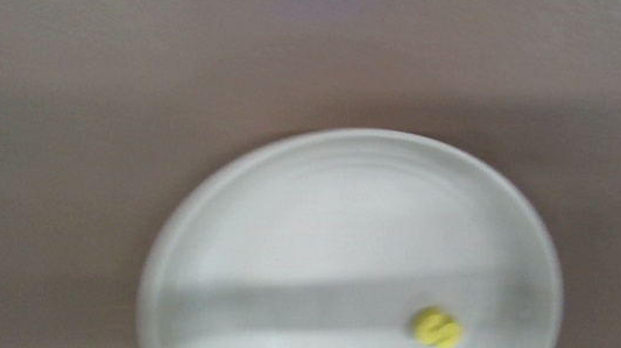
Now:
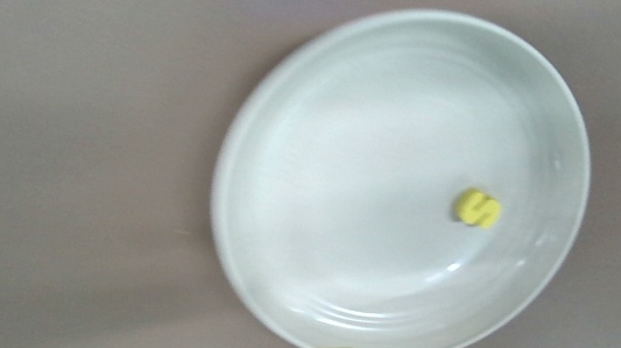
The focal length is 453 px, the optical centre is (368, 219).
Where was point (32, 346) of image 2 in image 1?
out of view
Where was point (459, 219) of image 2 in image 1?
[415, 337]
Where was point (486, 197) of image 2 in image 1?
[446, 319]
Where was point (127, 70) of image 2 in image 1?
[87, 139]
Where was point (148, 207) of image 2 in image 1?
[87, 275]
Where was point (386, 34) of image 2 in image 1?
[353, 142]
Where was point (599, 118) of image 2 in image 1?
[579, 252]
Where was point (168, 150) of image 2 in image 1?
[116, 222]
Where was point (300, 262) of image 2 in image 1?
out of view
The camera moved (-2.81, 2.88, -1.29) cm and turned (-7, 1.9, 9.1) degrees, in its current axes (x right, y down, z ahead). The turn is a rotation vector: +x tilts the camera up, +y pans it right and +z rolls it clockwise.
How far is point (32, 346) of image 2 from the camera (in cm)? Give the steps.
Match in image 1: out of view, so can't triangulate
Depth ~ 25.2 cm
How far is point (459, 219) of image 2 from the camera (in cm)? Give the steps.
Match in image 1: (415, 337)
Lens distortion: small
Without the rotation = (415, 337) rotated by (7, -1.9, -9.1) degrees = (412, 272)
Disparity in y = 272 - 219 = 53 px
Pixels from centre = 272 - 219 = 53 px
Depth = (focal length * move down - pixels from centre * move ahead) / disparity = (453 * 2.88 - 53 * (-1.29)) / 53 = (1304.64 - (-68.37)) / 53 = 1373.01 / 53 = 25.9 cm
